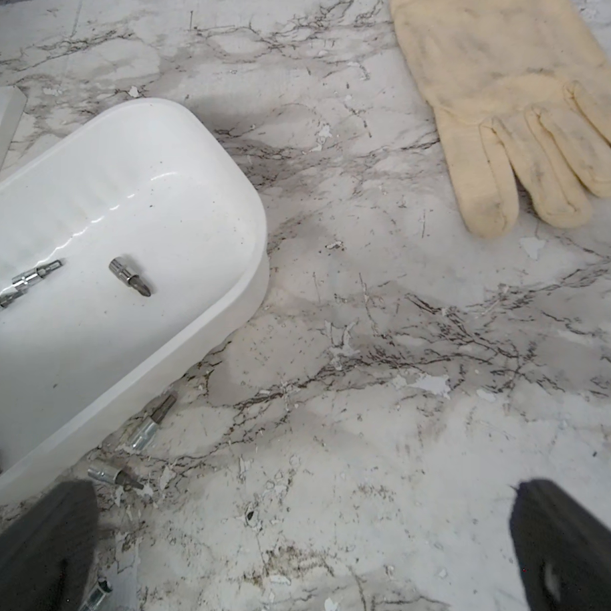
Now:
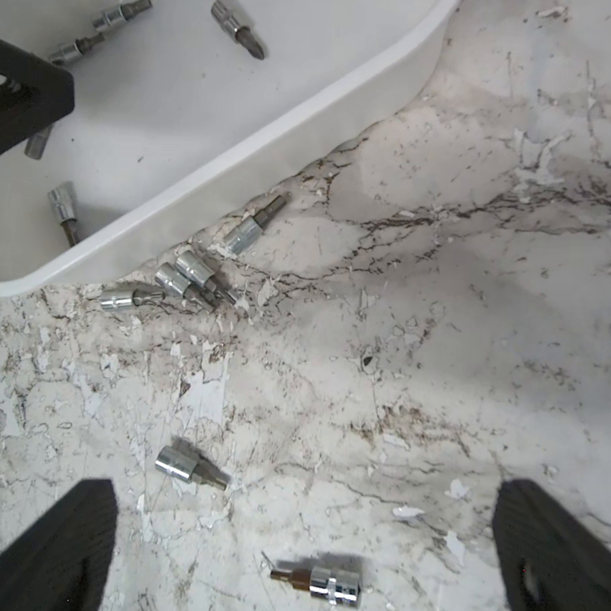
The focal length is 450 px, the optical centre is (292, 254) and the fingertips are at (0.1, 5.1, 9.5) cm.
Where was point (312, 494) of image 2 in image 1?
out of view
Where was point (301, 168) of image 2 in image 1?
[186, 371]
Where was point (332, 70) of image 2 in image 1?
[201, 297]
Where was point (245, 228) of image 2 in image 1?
[145, 426]
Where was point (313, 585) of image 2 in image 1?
out of view
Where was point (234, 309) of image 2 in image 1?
[141, 498]
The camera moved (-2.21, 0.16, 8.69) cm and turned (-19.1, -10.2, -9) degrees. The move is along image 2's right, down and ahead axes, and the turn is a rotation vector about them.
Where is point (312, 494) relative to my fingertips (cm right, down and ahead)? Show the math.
In image 1: out of view, so can't triangulate
Depth: about 19.5 cm
Right of the camera: about 0.9 cm
Down from the camera: about 9.7 cm
Offset = (right, down, depth) - fingertips = (0.9, 9.7, 19.5) - (0.1, 5.1, 9.5) = (0.8, 4.6, 10.0) cm
Would the fingertips close on that exact spot? no
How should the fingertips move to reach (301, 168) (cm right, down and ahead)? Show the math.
In image 1: (186, 371)
Lens distortion: small, but non-square pixels can throw off triangulation
Depth: about 20.7 cm
Right of the camera: about 0.4 cm
Down from the camera: about -3.7 cm
Offset = (right, down, depth) - fingertips = (0.4, -3.7, 20.7) - (0.1, 5.1, 9.5) = (0.3, -8.8, 11.2) cm
Would the fingertips close on that exact spot? no
